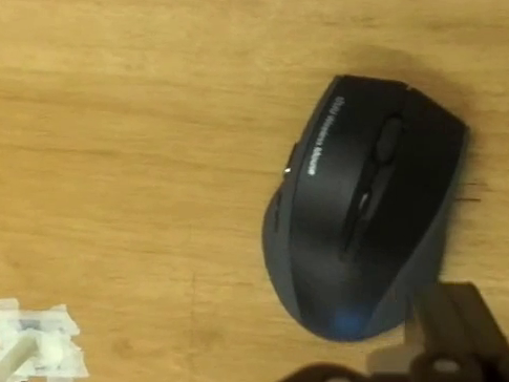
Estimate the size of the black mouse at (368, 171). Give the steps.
True size: about 10.1 cm
Edges: (331, 339), (388, 81)
Apparent size = sqrt((388 - 331)^2 + (339 - 81)^2) = 264 px
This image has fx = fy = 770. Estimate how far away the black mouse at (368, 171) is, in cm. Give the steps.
Distance = focal length * true size / apparent size = 770 * 10.1 / 264 = 29.5 cm
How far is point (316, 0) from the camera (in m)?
0.286
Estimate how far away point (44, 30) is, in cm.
30.6
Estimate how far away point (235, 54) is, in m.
0.296
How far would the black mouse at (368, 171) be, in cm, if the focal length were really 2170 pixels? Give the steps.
Distance = focal length * true size / apparent size = 2170 * 10.1 / 264 = 83.0 cm
